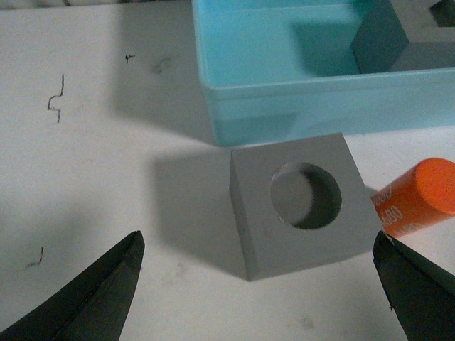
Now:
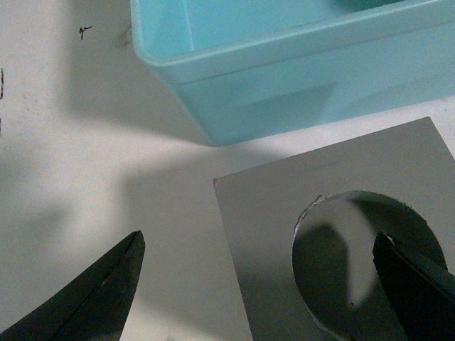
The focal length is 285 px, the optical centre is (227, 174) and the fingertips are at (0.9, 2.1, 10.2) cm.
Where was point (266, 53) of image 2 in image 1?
[266, 90]
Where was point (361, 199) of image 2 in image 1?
[306, 170]
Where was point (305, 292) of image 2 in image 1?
[275, 206]
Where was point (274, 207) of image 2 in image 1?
[262, 166]
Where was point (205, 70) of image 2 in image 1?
[233, 95]
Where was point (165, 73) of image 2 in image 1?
[214, 93]
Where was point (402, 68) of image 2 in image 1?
[335, 110]
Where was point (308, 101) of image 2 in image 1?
[283, 121]
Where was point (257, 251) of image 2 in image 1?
[253, 184]
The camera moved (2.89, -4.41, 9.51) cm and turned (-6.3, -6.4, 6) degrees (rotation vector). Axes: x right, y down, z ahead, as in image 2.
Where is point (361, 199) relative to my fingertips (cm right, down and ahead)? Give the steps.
Same point in image 1: (306, 170)
Lens distortion: small
Without the rotation = (306, 170) rotated by (6.3, 6.4, -6) degrees = (340, 127)
Parallax in y = 127 - 199 = -72 px
Pixels from centre = 127 - 174 = -47 px
Depth = (focal length × move down - pixels from centre × move ahead) / parallax = (285 × (-4.41) - (-47) × 9.51) / (-72) = (-1256.85 - (-446.97)) / (-72) = -809.88 / (-72) = 11.2 cm
Right of the camera = (x - centre x) × depth / focal length = (361 - 227) × 11.2 / 285 = 5.3 cm
Down from the camera = (y - centre y) × depth / focal length = (199 - 174) × 11.2 / 285 = 1.0 cm
Offset = (right, down, depth) - fingertips = (5.3, 1.0, 11.2) - (0.9, 2.1, 10.2) = (4.4, -1.1, 1.0) cm
Is that point where the fingertips would close? no
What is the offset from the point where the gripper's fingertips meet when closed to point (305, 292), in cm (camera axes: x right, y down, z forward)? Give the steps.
Same point in image 1: (275, 206)
Lens distortion: small
Without the rotation = (275, 206) rotated by (6.3, 6.4, -6) degrees = (310, 168)
Parallax in y = 168 - 292 = -124 px
Pixels from centre = 168 - 174 = -6 px
Depth = (focal length × move down - pixels from centre × move ahead) / parallax = (285 × (-4.41) - (-6) × 9.51) / (-124) = (-1256.85 - (-57.06)) / (-124) = -1199.79 / (-124) = 9.7 cm
Right of the camera = (x - centre x) × depth / focal length = (305 - 227) × 9.7 / 285 = 2.7 cm
Down from the camera = (y - centre y) × depth / focal length = (292 - 174) × 9.7 / 285 = 4.0 cm
Offset = (right, down, depth) - fingertips = (2.7, 4.0, 9.7) - (0.9, 2.1, 10.2) = (1.8, 1.9, -0.5) cm
Is that point where the fingertips would close? maybe
